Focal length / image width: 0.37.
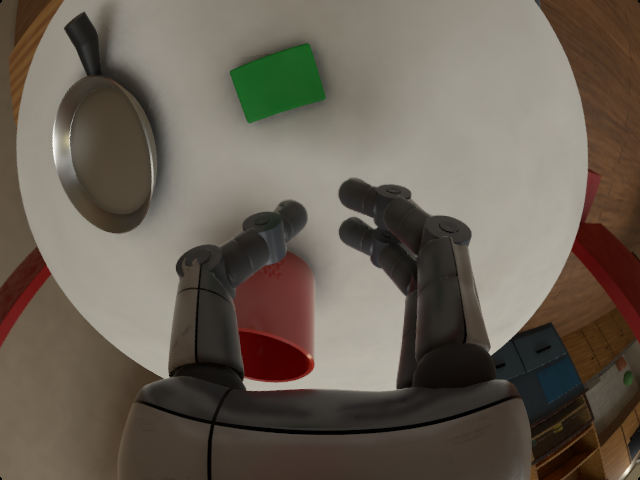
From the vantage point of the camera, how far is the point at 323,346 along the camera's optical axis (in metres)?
0.344

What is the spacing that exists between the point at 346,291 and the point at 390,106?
0.647 feet

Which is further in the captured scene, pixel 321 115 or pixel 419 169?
pixel 419 169

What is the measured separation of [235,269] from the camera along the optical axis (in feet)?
0.289

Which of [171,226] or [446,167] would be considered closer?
[446,167]

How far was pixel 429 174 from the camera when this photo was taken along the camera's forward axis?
18.7 cm

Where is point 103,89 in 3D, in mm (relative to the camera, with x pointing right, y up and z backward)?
(-204, 142, -127)

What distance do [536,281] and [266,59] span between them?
448 millimetres

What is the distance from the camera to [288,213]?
0.372 feet

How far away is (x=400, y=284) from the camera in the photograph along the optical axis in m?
0.097

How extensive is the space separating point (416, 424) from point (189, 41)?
235 mm

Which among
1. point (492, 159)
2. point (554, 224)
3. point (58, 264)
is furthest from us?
point (58, 264)

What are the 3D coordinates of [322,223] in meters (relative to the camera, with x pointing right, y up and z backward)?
(0.002, 0.015, -0.218)

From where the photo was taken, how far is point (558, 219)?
0.204 metres

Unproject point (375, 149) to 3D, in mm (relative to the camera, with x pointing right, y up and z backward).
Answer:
(44, 72, -177)

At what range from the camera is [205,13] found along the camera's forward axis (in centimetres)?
10.9

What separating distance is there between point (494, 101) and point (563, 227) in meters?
0.225

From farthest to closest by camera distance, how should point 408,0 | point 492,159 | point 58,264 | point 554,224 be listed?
1. point 58,264
2. point 554,224
3. point 492,159
4. point 408,0

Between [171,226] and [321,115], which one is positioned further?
[171,226]

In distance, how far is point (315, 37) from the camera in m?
0.128

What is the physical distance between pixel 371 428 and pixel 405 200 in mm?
83

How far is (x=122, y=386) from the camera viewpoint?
1556 millimetres

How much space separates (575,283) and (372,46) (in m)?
2.832
